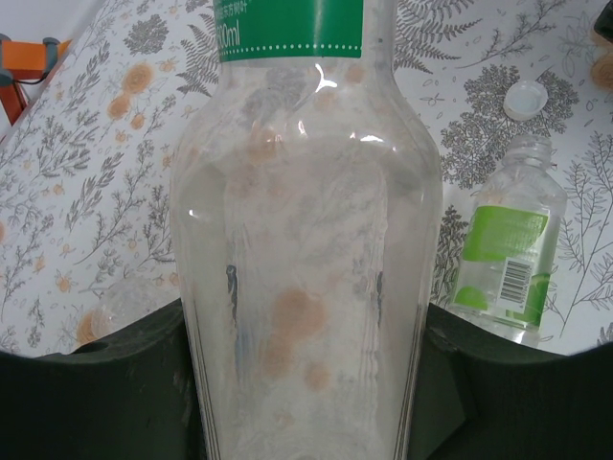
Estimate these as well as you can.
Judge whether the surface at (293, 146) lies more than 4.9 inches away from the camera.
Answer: no
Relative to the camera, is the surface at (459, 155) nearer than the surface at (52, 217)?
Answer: yes
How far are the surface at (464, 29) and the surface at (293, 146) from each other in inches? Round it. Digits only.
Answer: 14
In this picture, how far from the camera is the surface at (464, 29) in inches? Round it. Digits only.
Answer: 14
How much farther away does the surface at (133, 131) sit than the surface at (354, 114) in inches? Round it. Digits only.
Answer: 14
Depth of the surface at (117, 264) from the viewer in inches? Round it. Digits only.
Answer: 16
